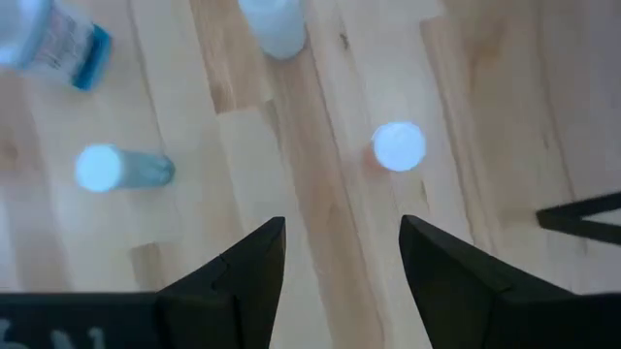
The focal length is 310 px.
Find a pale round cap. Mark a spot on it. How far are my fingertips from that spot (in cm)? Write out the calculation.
Where the fingertips would meet: pixel (346, 231), depth: about 10.9 cm
Pale round cap: pixel (400, 148), depth: about 15.7 cm
Forward = object depth - fingertip depth = 15.7 - 10.9 = 4.8 cm
Right of the fingertips: about 3.2 cm
Down from the fingertips: about -3.3 cm
Total distance = sqrt(forward^2 + right^2 + down^2) = sqrt(4.8^2 + 3.2^2 + (-3.3)^2) = 6.6 cm
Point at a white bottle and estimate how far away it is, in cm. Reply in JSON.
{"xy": [275, 15], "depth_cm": 16.8}
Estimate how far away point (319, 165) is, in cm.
22.2
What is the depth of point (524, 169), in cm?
21.4
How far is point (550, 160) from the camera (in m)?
0.213
